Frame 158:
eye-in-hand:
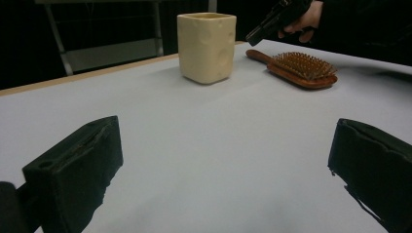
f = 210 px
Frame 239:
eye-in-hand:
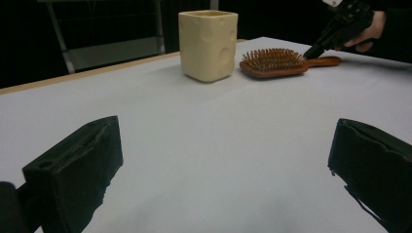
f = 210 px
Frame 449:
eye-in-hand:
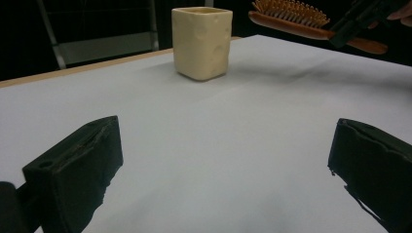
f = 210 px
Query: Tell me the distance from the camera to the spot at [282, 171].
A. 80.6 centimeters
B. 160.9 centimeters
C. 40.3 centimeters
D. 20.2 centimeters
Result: D
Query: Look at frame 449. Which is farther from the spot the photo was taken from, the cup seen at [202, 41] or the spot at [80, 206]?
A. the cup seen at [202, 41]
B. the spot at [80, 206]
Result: A
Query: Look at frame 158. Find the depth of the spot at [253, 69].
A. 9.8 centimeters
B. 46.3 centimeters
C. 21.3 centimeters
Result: B
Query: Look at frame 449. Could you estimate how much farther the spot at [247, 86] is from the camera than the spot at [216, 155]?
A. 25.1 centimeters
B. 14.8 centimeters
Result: B
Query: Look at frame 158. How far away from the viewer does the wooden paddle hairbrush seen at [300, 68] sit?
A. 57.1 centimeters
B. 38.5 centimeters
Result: B
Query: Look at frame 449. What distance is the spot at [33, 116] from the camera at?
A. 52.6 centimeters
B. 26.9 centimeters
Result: B
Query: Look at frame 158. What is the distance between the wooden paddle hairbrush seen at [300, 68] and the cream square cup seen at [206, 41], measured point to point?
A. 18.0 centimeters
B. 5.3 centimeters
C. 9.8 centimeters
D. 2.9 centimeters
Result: A
